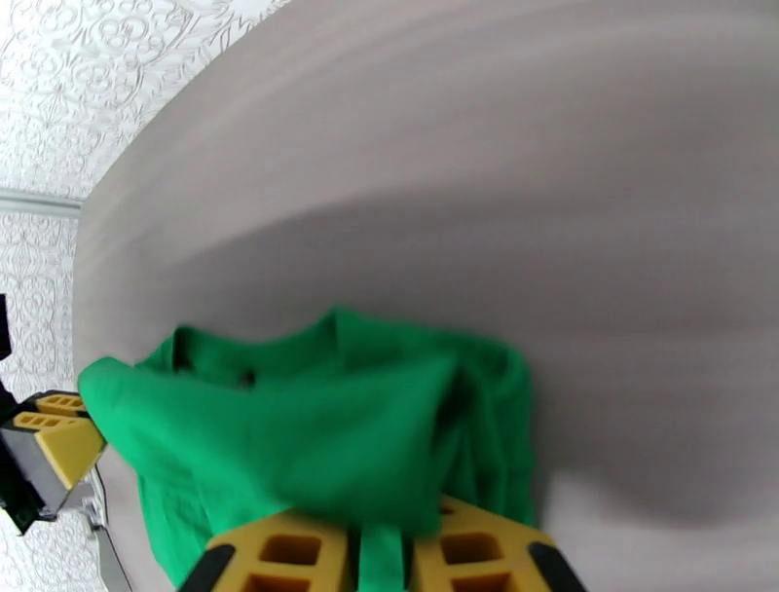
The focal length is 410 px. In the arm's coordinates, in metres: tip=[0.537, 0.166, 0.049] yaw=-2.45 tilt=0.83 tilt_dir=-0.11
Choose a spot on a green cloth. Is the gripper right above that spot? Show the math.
Green cloth: at (352, 418)
Where the gripper would land: (459, 469)
Error right in the image ≈ -0.006 m
Error up in the image ≈ 0.023 m
Image right, in the arm's axes = (cos(yaw), sin(yaw)) = (cos(-2.45), sin(-2.45)) = (-0.770, -0.638)
Image up, in the arm's axes = (-sin(yaw), cos(yaw)) = (0.638, -0.770)
Move = error right * image right + error up * image up = -0.006 * (-0.770, -0.638) + 0.023 * (0.638, -0.770) = (0.019, -0.014) m
New position = tip + move = (0.537, 0.166) + (0.019, -0.014) = (0.556, 0.152) m
Length of the move = sqrt(0.019^2 + (-0.014)^2) = 0.024 m
Lined up (within 0.02 m)? 0.024 >= 0.02, so no
